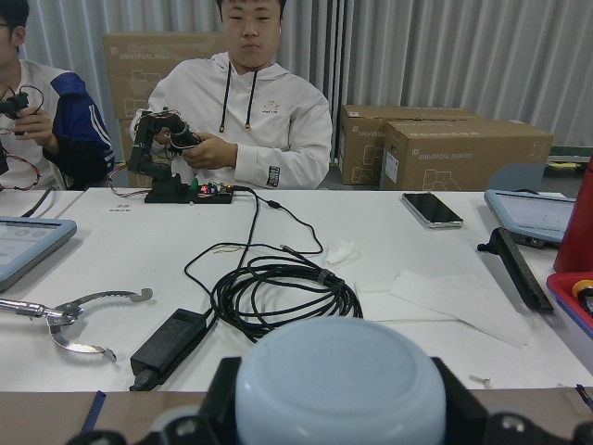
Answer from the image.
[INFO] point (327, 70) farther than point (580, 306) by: 243.1 centimetres
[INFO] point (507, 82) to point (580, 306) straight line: 298.2 centimetres
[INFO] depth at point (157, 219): 91.5 centimetres
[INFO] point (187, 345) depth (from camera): 55.7 centimetres
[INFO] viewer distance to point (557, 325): 63.5 centimetres
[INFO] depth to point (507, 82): 314.3 centimetres
